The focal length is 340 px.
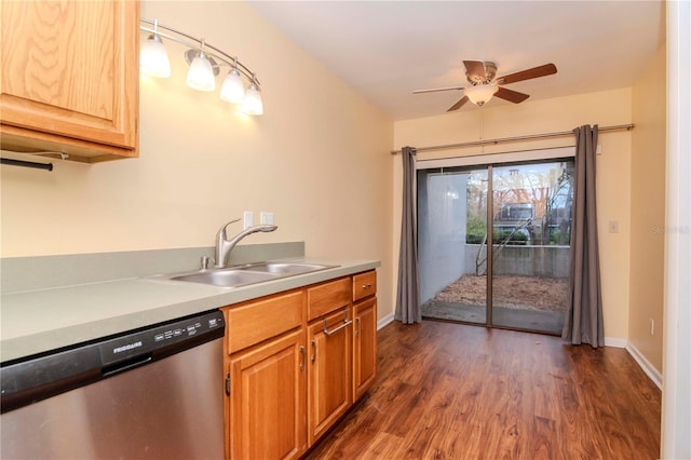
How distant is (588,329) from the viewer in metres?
3.32

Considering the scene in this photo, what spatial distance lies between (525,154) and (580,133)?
1.69ft

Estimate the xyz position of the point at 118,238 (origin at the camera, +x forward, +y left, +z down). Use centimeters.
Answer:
(144, 97, 3)

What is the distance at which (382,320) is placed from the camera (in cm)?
395

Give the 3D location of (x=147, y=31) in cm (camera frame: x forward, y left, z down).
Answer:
(148, 87, -87)

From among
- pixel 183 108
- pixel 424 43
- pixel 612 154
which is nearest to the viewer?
pixel 183 108

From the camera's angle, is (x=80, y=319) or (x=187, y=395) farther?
(x=187, y=395)

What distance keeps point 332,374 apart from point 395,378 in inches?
38.0

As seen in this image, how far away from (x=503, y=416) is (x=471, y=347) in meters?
1.21

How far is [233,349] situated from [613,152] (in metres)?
3.91

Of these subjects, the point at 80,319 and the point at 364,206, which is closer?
the point at 80,319

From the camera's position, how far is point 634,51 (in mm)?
2617

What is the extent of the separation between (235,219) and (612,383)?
2.92 meters

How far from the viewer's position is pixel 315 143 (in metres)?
2.76

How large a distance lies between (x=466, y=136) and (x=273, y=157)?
259cm

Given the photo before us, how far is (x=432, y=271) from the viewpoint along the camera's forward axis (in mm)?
4270

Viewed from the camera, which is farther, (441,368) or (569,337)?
(569,337)

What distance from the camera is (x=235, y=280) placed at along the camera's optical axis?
1789mm

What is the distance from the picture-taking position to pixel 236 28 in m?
2.00

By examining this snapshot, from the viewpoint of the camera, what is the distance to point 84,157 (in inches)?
51.2

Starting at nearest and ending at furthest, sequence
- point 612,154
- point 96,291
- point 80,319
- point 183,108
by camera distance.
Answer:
point 80,319 < point 96,291 < point 183,108 < point 612,154

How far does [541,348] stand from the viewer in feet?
10.5

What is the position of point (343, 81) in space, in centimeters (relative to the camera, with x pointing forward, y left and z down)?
(314, 2, -138)
